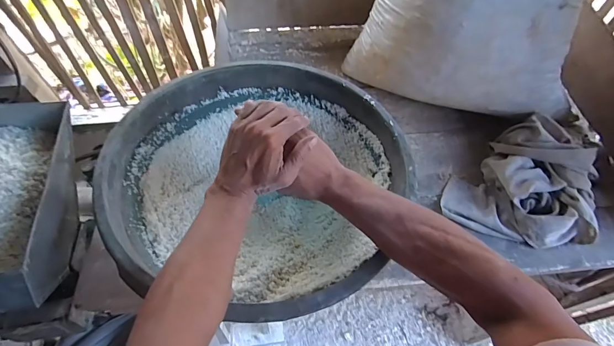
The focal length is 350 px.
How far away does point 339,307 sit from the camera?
4.460 ft

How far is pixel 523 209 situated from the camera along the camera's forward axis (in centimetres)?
64.3

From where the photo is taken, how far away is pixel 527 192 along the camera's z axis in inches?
24.77

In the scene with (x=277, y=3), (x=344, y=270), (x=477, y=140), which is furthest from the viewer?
(x=277, y=3)

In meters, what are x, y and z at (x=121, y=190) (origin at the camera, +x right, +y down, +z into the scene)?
(-0.258, 0.024, 0.482)

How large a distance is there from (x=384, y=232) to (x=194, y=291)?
0.690 ft

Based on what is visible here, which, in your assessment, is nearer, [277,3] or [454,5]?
[454,5]

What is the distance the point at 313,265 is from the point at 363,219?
5.31 inches

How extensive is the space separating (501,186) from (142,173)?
2.107ft

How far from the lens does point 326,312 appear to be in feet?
4.432

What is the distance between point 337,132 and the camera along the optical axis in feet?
2.053

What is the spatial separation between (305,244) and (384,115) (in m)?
0.239

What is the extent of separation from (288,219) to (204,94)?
266 mm

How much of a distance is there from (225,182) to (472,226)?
47.3 centimetres

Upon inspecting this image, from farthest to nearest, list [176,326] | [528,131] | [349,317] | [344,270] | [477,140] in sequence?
1. [349,317]
2. [477,140]
3. [528,131]
4. [344,270]
5. [176,326]

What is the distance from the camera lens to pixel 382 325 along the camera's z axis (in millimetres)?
1321

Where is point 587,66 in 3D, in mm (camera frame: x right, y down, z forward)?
(667, -254, 822)

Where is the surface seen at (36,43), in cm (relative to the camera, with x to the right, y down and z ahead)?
(-81.0, -38.6, 103.3)

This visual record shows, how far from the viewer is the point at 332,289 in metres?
0.384

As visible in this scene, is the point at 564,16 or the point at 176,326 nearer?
the point at 176,326

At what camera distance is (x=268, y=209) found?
60.1 centimetres

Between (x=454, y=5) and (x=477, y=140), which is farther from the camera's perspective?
(x=477, y=140)

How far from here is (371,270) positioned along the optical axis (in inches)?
15.72
